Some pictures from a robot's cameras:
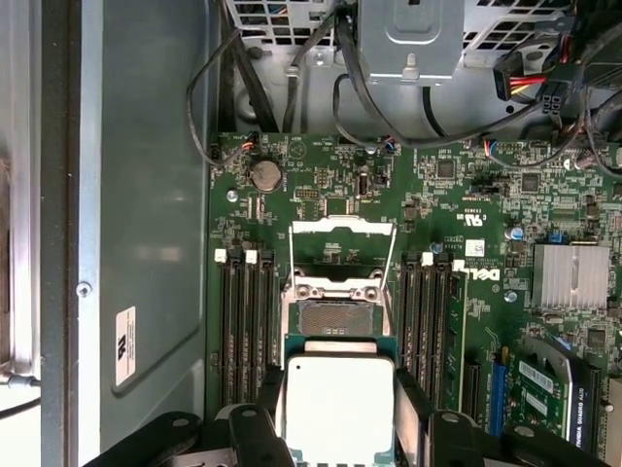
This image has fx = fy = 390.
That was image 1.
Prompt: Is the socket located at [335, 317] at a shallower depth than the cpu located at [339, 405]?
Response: No.

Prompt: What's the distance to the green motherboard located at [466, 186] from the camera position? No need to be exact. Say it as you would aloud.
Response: Ten inches.

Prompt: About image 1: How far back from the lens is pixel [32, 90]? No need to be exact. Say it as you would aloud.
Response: Eleven inches.

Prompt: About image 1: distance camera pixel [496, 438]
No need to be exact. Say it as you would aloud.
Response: Four inches.

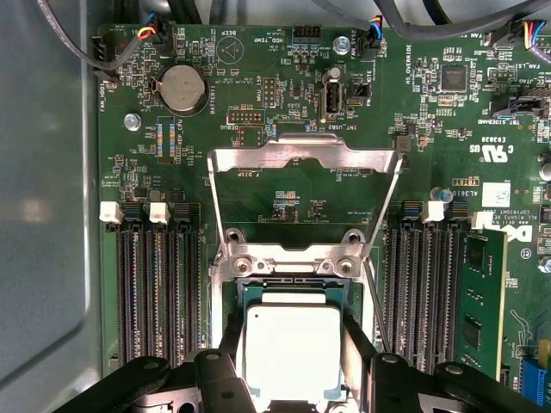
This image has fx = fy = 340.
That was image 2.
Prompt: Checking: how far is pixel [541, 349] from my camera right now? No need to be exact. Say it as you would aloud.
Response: Six inches.

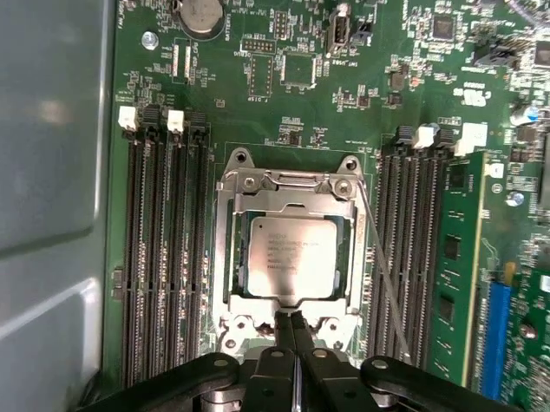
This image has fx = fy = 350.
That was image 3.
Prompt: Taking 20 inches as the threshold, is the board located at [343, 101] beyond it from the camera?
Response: No.

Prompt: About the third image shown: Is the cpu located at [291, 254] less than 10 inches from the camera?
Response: Yes.

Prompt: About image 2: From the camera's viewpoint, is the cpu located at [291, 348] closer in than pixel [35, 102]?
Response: No.

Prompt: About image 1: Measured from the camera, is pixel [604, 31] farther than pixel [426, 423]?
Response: Yes.

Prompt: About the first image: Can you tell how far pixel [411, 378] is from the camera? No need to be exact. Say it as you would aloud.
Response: Six inches.

